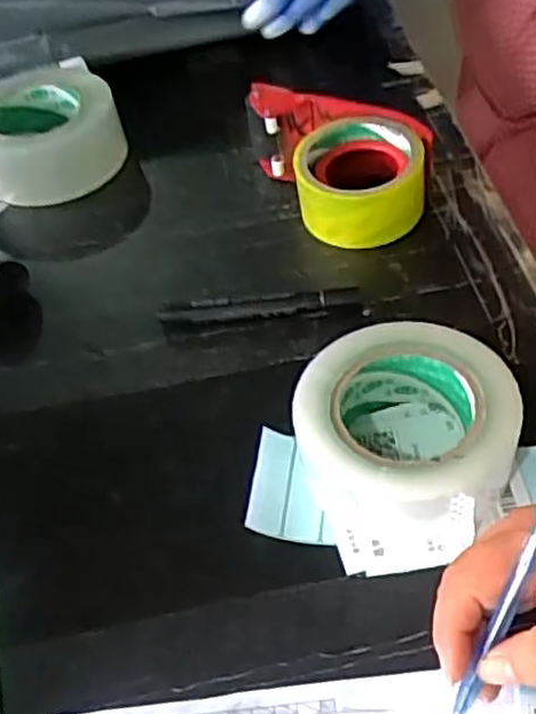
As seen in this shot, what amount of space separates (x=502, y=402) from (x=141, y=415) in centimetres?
22.8

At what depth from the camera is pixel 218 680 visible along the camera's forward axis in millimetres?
383

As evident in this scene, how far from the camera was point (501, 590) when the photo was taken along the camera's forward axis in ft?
1.031

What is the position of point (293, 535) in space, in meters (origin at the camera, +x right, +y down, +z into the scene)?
(0.015, 0.101, 0.435)

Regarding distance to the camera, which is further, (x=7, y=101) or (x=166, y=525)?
(x=7, y=101)

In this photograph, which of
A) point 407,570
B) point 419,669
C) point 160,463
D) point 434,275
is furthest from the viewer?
point 434,275

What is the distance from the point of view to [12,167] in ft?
2.181

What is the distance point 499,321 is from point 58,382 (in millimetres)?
301

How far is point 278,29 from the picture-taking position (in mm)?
785

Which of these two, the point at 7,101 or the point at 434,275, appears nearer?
the point at 434,275

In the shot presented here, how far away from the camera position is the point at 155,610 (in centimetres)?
41.2

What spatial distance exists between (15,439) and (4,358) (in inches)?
2.94

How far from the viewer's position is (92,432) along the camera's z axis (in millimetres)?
506

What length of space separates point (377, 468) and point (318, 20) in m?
0.539

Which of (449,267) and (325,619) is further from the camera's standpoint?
(449,267)

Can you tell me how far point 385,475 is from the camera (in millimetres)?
401

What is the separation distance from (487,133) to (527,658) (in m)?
0.842

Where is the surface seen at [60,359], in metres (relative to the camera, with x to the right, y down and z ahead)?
(-0.142, 0.003, 0.554)

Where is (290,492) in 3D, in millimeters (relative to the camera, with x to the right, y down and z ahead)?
(13, 79, 452)

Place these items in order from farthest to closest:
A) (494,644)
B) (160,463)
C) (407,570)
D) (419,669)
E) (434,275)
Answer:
1. (434,275)
2. (160,463)
3. (407,570)
4. (419,669)
5. (494,644)

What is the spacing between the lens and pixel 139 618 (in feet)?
1.352

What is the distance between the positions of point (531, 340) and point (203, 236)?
0.262 meters

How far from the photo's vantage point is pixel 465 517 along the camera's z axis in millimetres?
421
